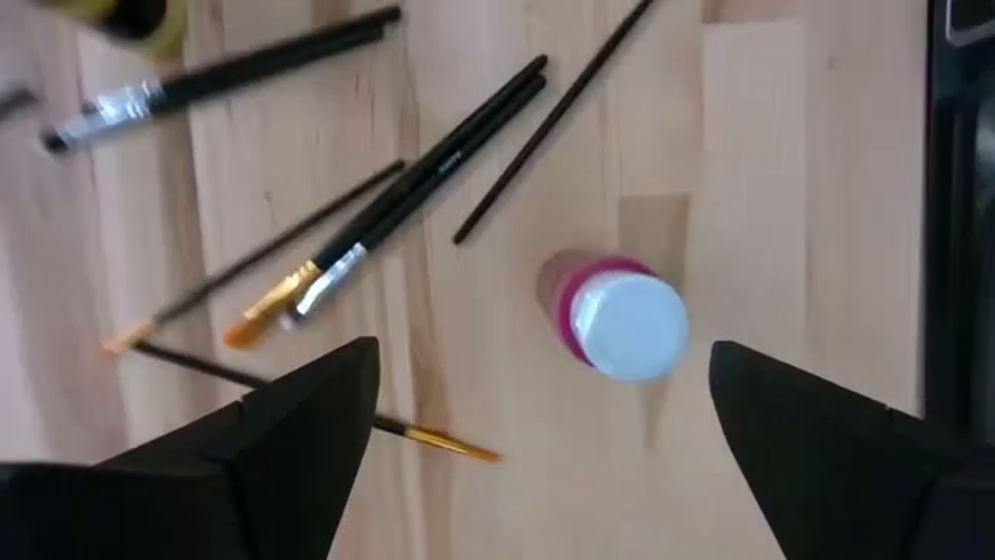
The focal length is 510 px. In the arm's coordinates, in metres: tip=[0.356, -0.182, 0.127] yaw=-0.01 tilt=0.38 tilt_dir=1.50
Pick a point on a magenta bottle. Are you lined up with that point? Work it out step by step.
Magenta bottle: at (614, 316)
Where the gripper would land: (518, 334)
Error right in the image ≈ 0.018 m
Error up in the image ≈ 0.012 m
Image right, in the arm's axes = (cos(yaw), sin(yaw)) = (cos(-0.01), sin(-0.01)) = (1.000, -0.010)
Image up, in the arm's axes = (-sin(yaw), cos(yaw)) = (0.010, 1.000)
Move = error right × image right + error up × image up = 0.018 × (1.000, -0.010) + 0.012 × (0.010, 1.000) = (0.018, 0.012) m
Target = tip + move = (0.356, -0.182) + (0.018, 0.012) = (0.374, -0.170) m
Length of the move = √(0.018² + 0.012²) = 0.022 m
Lined up (within 0.02 m)? 0.022 ≥ 0.02, so no
